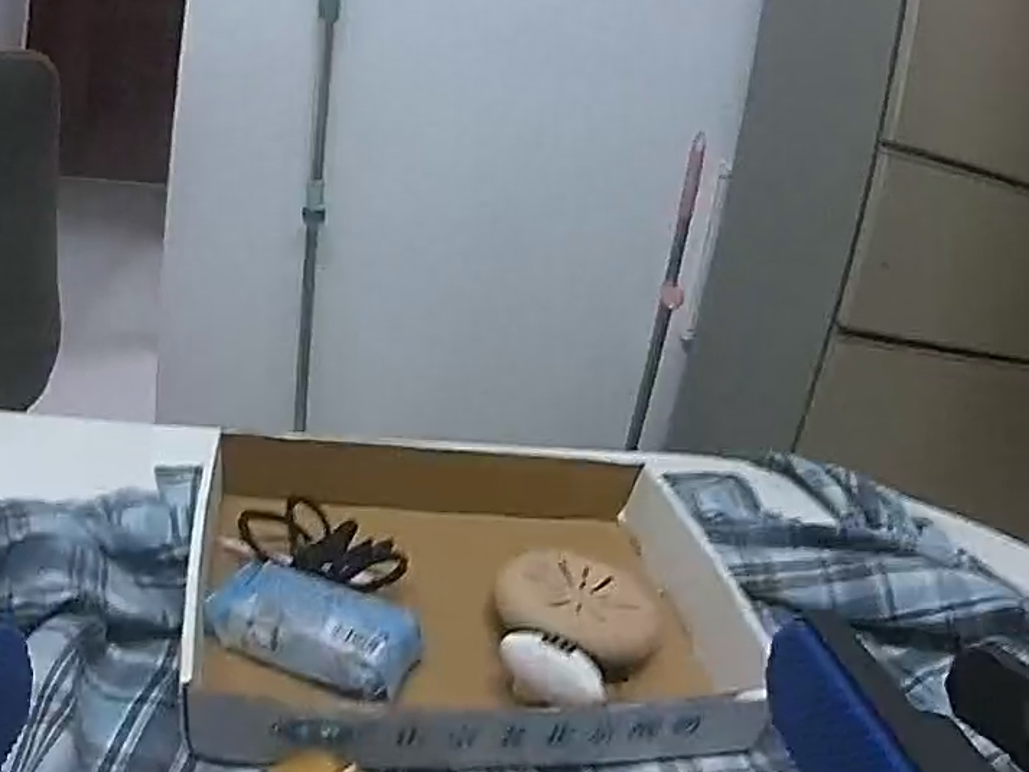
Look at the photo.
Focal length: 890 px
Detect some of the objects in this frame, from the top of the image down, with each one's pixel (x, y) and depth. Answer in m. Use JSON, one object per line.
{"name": "cardboard box", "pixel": [458, 515], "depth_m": 0.482}
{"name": "black cable", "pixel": [302, 536], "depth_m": 0.435}
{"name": "round brown case", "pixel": [586, 602], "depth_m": 0.396}
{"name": "blue tissue pack", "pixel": [358, 644], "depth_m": 0.337}
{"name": "white computer mouse", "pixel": [543, 670], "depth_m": 0.337}

